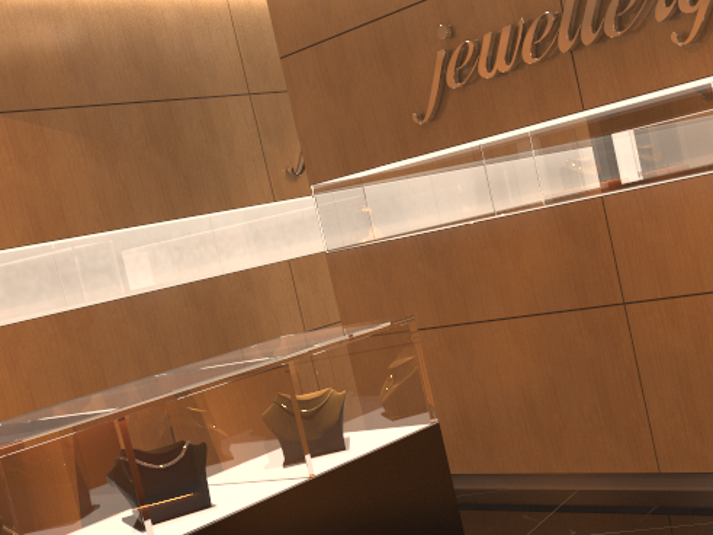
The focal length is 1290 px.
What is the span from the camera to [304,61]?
7428 millimetres

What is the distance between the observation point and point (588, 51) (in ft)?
19.2

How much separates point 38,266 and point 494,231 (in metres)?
2.65

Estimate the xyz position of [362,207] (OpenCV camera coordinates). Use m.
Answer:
(0.04, -0.34, 7.29)

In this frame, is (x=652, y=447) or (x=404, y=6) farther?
(x=404, y=6)

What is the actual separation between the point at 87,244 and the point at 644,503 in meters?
3.65

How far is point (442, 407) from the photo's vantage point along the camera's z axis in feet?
23.3

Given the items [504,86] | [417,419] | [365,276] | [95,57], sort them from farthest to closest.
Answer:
[95,57] > [365,276] > [504,86] > [417,419]

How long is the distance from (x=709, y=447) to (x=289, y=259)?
3.95 m

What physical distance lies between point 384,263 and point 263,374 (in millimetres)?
3531

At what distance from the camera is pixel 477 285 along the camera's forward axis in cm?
670

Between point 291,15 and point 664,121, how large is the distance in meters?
2.62

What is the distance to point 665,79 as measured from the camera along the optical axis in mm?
5561

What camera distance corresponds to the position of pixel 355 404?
13.2ft

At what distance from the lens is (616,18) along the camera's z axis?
5.66 m

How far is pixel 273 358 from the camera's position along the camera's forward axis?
380 centimetres

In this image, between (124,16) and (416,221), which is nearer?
(416,221)

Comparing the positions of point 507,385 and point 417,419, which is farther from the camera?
point 507,385

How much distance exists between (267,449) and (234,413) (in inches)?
6.3

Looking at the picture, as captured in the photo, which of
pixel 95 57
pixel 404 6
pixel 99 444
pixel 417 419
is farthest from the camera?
pixel 95 57

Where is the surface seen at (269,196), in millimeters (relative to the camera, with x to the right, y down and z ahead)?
(-585, -477, 8937)

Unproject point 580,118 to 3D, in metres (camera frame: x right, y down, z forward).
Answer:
(1.04, -0.70, 5.97)

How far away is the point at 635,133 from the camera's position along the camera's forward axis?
18.9ft
